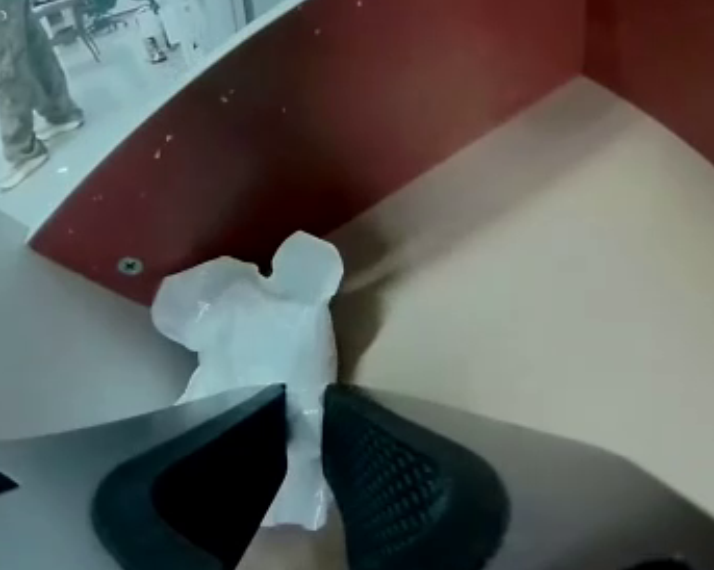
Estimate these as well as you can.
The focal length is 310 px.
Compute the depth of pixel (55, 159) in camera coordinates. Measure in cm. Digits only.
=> 89.2
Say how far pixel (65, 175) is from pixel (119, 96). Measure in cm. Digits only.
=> 67.7
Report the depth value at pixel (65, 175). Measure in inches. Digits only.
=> 33.6
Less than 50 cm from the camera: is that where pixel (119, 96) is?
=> No
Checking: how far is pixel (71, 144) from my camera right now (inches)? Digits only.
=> 37.3
